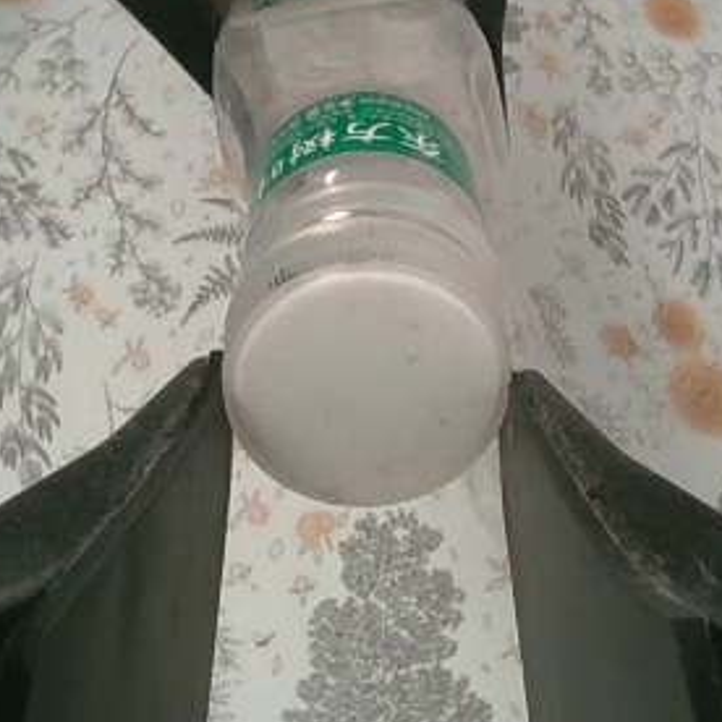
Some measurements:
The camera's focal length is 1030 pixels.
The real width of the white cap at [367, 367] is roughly 3.7 cm.
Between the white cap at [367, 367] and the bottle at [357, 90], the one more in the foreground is the white cap.
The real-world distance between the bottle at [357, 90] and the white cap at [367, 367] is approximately 6.7 cm.
